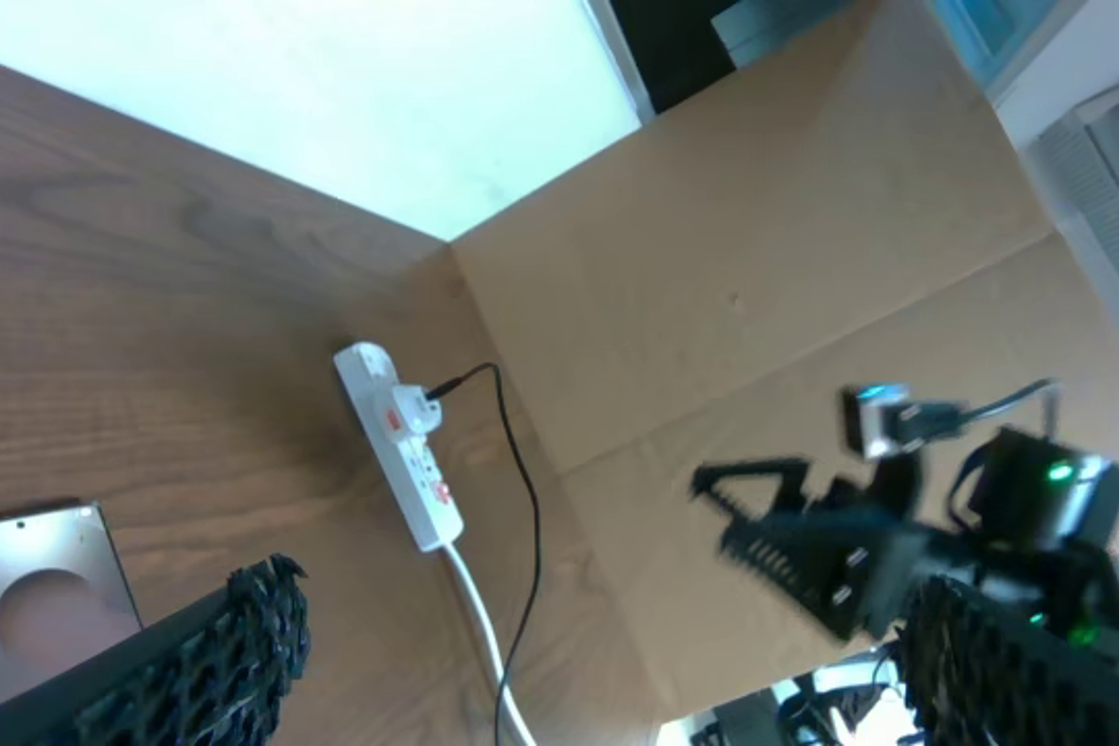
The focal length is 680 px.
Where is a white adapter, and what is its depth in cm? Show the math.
Location: (398, 413)
Opposite edges: (367, 343), (456, 534)
Apparent size = sqrt((456 - 367)**2 + (534 - 343)**2) = 211 px
Physical size ~ 20.4 cm
Depth = focal length * physical size / apparent size = 680 * 20.4 / 211 = 65.7 cm
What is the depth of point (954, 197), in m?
0.888
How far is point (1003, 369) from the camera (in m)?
0.882
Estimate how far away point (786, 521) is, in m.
0.341
